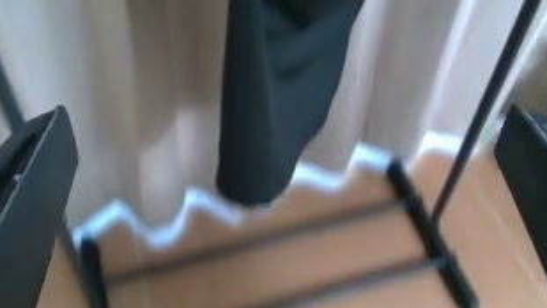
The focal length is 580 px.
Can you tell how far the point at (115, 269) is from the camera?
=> Estimated at 126.9 centimeters.
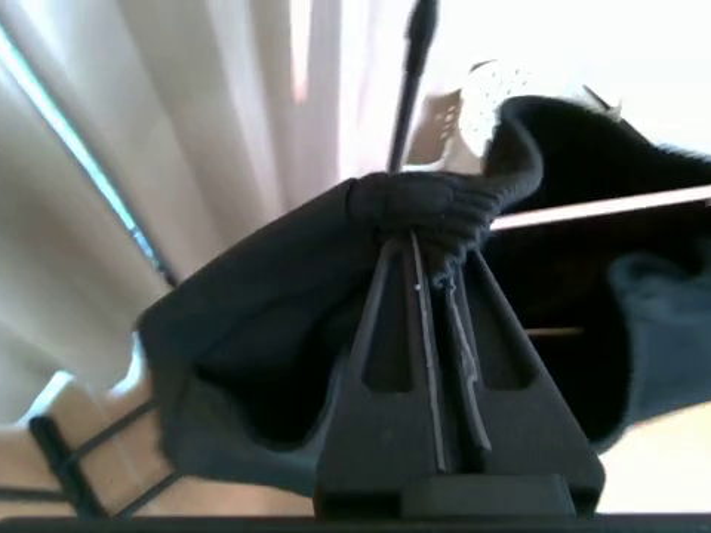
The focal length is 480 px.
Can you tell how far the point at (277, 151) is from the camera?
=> Estimated at 99.1 centimeters.
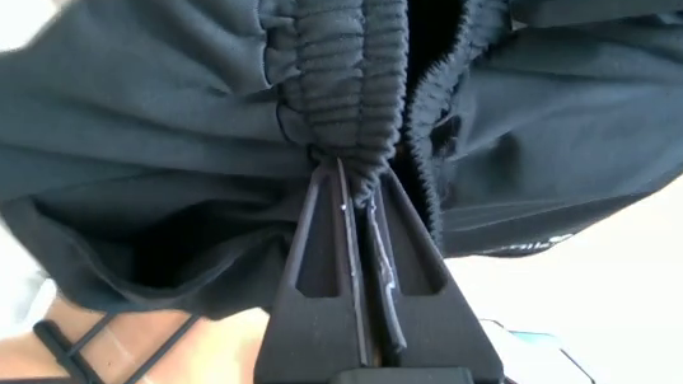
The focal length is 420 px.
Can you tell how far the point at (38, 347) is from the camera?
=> Estimated at 100.4 centimeters.
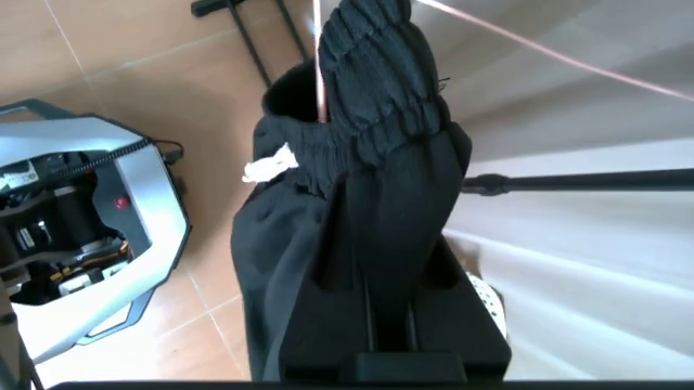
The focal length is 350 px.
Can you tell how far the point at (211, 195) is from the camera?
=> Estimated at 115.4 centimeters.
